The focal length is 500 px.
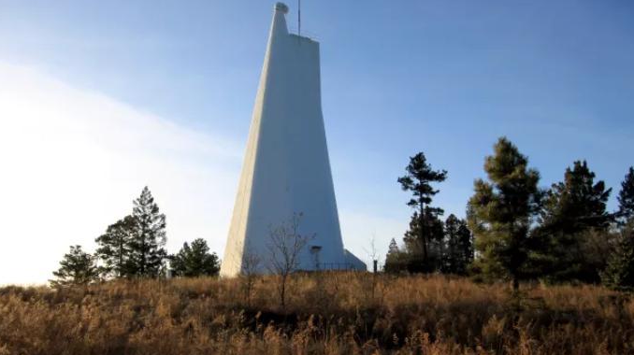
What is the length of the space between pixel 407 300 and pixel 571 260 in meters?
21.8

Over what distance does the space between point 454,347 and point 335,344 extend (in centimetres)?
154

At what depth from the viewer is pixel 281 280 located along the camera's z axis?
1415 centimetres

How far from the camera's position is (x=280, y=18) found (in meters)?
22.6

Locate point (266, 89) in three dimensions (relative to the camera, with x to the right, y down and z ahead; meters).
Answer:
(-2.19, -3.77, 21.12)

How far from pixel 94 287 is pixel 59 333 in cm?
857

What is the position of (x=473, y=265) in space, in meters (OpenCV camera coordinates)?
(5.30, 3.00, 17.43)

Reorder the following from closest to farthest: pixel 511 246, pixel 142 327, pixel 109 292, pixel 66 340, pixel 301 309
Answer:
pixel 66 340 < pixel 142 327 < pixel 301 309 < pixel 109 292 < pixel 511 246

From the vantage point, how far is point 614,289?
1678 centimetres

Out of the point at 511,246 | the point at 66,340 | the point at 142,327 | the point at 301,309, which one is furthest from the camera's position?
the point at 511,246

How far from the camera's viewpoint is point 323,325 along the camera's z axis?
9.04 m

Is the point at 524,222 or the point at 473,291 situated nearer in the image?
the point at 473,291

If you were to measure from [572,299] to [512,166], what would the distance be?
661cm

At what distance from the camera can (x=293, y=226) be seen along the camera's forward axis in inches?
755

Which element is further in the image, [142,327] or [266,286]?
[266,286]

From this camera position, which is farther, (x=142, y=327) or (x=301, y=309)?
(x=301, y=309)

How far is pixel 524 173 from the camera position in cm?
1727

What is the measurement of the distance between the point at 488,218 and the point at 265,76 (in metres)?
10.7

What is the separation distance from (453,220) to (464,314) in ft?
185

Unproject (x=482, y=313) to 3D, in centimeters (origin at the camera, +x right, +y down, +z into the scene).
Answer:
(315, 259, 979)

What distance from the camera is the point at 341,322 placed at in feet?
28.4

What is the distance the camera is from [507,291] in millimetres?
10250

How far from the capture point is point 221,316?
8.51 m
